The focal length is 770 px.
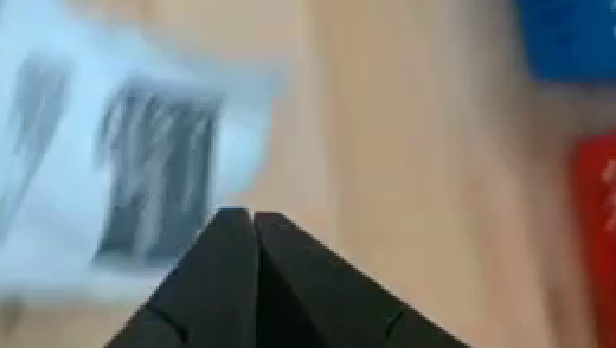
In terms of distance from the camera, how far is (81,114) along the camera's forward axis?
0.457 feet

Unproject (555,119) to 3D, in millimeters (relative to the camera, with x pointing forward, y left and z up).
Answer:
(251, -74, 17)

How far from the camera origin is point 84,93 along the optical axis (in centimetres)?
14.0

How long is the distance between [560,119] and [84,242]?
0.547 feet

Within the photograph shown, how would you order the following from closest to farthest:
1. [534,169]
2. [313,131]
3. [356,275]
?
1. [356,275]
2. [313,131]
3. [534,169]

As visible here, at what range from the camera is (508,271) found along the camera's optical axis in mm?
225

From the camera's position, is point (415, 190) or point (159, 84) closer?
point (159, 84)

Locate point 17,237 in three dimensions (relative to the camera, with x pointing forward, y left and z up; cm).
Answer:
(12.9, 5.0, -1.1)

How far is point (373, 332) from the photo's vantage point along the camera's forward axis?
73mm

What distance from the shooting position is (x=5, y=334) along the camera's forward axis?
0.127 metres

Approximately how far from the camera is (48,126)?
13.5cm

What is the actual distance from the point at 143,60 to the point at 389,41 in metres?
0.075

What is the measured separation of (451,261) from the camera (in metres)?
0.209

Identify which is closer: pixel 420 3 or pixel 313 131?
pixel 313 131

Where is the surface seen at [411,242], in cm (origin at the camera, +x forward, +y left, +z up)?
(20.0, -2.4, -1.7)

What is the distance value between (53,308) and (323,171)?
2.85 inches

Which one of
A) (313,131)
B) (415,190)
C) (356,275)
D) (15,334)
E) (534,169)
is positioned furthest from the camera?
(534,169)

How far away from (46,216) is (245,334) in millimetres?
74

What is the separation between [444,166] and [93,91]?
0.104 m

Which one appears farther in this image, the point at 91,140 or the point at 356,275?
the point at 91,140

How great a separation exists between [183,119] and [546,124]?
0.132 metres

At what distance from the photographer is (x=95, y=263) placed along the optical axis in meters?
0.139

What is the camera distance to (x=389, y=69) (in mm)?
201
